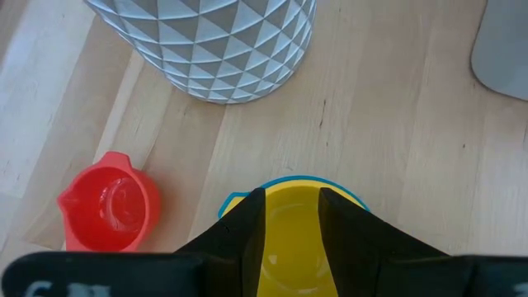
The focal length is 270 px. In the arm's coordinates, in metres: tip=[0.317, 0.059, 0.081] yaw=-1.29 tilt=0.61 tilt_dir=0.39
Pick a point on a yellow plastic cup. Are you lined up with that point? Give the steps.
Yellow plastic cup: pixel (295, 275)
Going straight down, the gripper lands at: (289, 209)
Error right in the image: about 0.002 m
Error up in the image: about -0.042 m
Image right, in the arm's axes = (cos(yaw), sin(yaw)) = (cos(-1.29), sin(-1.29)) = (0.277, -0.961)
Image up, in the arm's axes = (-sin(yaw), cos(yaw)) = (0.961, 0.277)
Move = error right * image right + error up * image up = 0.002 * (0.277, -0.961) + (-0.042) * (0.961, 0.277) = (-0.040, -0.014) m
Goal = tip + move = (0.317, 0.059) + (-0.040, -0.014) = (0.277, 0.045) m
Length of the move = sqrt((-0.040)^2 + (-0.014)^2) = 0.042 m
Lined up (within 0.02 m)? 0.042 >= 0.02, so no
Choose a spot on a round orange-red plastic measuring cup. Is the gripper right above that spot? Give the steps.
Round orange-red plastic measuring cup: pixel (109, 201)
Going straight down, the gripper lands at: (289, 209)
Error right in the image: about -0.133 m
Error up in the image: about 0.005 m
Image right, in the arm's axes = (cos(yaw), sin(yaw)) = (cos(-1.29), sin(-1.29)) = (0.277, -0.961)
Image up, in the arm's axes = (-sin(yaw), cos(yaw)) = (0.961, 0.277)
Move = error right * image right + error up * image up = -0.133 * (0.277, -0.961) + 0.005 * (0.961, 0.277) = (-0.032, 0.129) m
Goal = tip + move = (0.317, 0.059) + (-0.032, 0.129) = (0.285, 0.188) m
Length of the move = sqrt((-0.032)^2 + 0.129^2) = 0.133 m
Lined up (within 0.02 m)? 0.133 >= 0.02, so no
